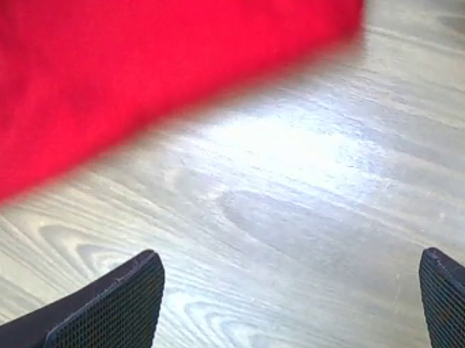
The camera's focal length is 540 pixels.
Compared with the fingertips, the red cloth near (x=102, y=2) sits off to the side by 13.7 centimetres left.
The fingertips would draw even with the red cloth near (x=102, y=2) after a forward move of 26.1 centimetres.
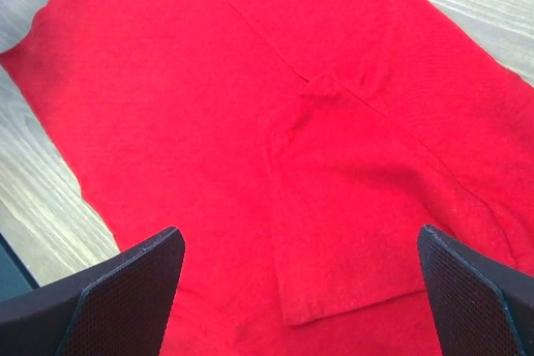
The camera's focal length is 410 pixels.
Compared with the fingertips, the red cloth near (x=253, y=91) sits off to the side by 4.6 centimetres left.
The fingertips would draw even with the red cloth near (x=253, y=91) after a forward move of 20.8 centimetres.
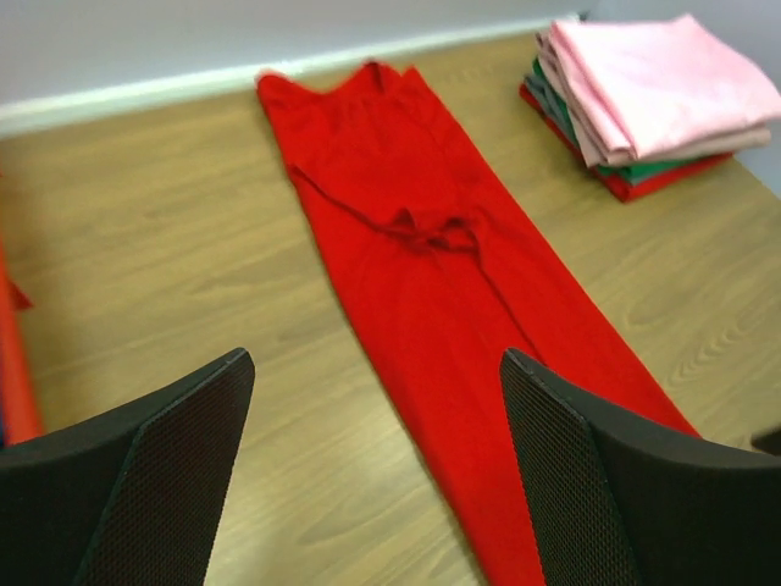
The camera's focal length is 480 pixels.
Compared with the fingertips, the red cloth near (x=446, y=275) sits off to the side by 5.7 centimetres right.
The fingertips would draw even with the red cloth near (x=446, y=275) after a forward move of 23.6 centimetres.
